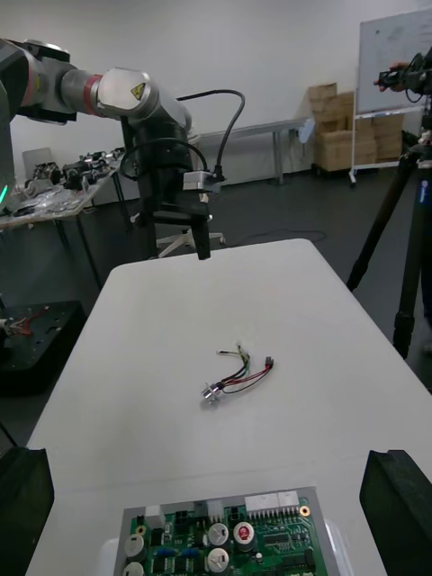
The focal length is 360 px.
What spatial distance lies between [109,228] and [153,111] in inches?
162.16

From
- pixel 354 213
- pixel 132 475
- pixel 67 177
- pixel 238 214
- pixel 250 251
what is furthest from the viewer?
pixel 238 214

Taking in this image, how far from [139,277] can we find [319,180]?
14.629ft

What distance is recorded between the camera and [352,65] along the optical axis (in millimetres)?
4630

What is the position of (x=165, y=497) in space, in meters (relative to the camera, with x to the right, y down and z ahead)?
(-0.068, 0.308, 0.519)

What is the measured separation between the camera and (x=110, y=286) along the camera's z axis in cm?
120.4

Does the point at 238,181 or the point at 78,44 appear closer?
the point at 78,44

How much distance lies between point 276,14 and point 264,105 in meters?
1.013

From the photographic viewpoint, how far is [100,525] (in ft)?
1.634

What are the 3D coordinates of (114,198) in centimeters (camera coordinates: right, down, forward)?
(-140.1, -131.9, 513.9)

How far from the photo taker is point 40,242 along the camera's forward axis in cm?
431.4

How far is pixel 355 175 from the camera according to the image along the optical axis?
478.2cm

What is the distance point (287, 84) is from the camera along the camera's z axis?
4689 mm

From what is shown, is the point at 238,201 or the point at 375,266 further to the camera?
the point at 238,201

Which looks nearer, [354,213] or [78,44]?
[354,213]

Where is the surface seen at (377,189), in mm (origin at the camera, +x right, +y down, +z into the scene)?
(2016, -1207, 4259)

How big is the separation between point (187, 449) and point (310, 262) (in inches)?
28.98

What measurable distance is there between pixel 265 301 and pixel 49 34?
5.047 m

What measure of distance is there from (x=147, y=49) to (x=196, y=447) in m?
5.099

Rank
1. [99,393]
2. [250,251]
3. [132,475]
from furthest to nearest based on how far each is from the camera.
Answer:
[250,251] → [99,393] → [132,475]

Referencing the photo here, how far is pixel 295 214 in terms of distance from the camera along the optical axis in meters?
3.909

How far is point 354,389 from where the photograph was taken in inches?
25.38

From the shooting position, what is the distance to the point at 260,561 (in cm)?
29.7
